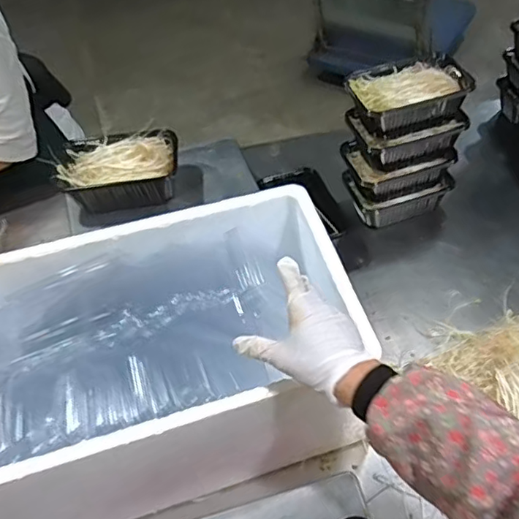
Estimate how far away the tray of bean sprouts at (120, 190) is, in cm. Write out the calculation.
Opposite edges: (58, 182), (177, 165)
Real span ≈ 18.8 cm
Span in the image = √((177 - 58)² + (182 - 165)²) = 120 px
Focal length ≈ 550 px
Depth = focal length · real span / span in the image = 550 · 18.8 / 120 = 86.2 cm
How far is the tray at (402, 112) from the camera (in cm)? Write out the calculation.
Opposite edges: (355, 106), (474, 80)
Real span ≈ 19.1 cm
Span in the image = √((474 - 355)² + (106 - 80)²) = 122 px
Depth = focal length · real span / span in the image = 550 · 19.1 / 122 = 86.1 cm
